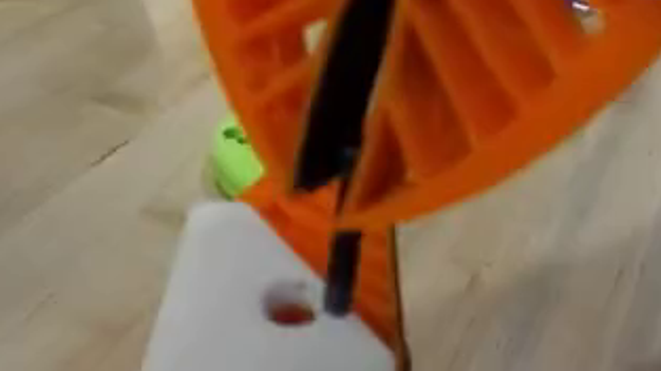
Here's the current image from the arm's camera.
Prompt: camera to the white holder located at (273, 348) distance pls
Tell me briefly.
Response: Roughly 12.5 cm from the viewpoint.

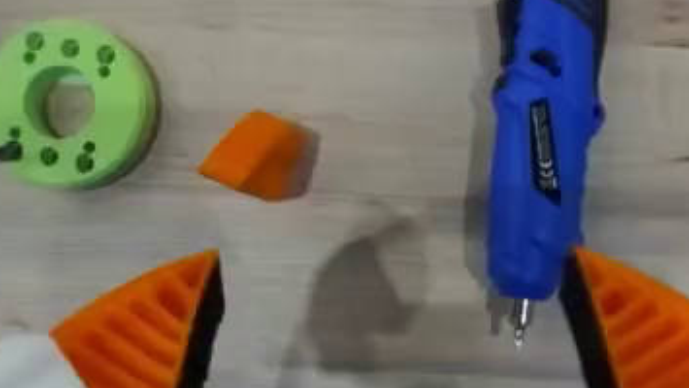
Prompt: camera to the blue screwdriver located at (550, 90) distance pls
Tell me briefly.
Response: Roughly 33.6 cm from the viewpoint.

